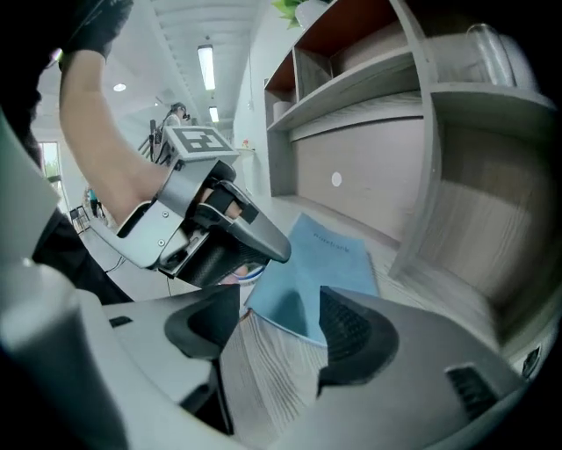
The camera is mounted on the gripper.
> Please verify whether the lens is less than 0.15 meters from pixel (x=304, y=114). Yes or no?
no
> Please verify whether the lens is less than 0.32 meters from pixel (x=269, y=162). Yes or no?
no
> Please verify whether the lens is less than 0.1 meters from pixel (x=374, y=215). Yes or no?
no
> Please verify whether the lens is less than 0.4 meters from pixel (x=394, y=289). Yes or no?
yes
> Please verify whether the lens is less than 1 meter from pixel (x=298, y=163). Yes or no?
yes
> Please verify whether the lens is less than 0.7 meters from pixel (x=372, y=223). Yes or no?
yes
